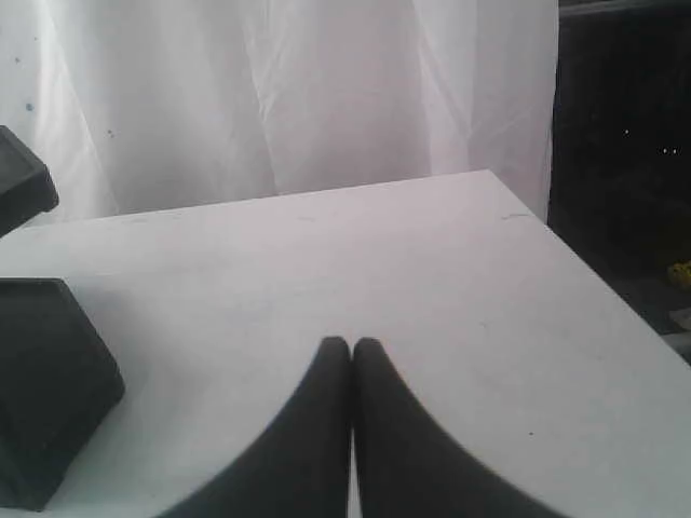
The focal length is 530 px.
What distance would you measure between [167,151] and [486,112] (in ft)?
1.546

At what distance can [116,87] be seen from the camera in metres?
0.738

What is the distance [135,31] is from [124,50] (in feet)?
0.095

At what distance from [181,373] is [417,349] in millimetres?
184

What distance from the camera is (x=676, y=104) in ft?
3.873

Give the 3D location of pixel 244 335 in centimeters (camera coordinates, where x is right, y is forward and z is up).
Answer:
(-8.5, 45.6, -8.6)

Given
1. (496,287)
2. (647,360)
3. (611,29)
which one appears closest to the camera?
(647,360)

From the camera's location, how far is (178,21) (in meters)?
0.710

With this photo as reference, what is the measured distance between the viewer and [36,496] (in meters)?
0.316

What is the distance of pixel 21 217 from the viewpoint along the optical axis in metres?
0.309

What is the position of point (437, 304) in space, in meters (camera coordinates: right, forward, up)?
(0.082, 0.466, -0.061)

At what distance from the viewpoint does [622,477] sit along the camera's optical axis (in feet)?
0.979

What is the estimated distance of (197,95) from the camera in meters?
0.750

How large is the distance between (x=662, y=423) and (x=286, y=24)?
0.625 meters

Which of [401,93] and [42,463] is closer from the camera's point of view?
[42,463]

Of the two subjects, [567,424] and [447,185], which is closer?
[567,424]

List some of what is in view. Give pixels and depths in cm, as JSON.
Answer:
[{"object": "table", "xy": [432, 270], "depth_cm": 51.9}]

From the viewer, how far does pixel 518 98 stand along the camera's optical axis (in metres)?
0.782
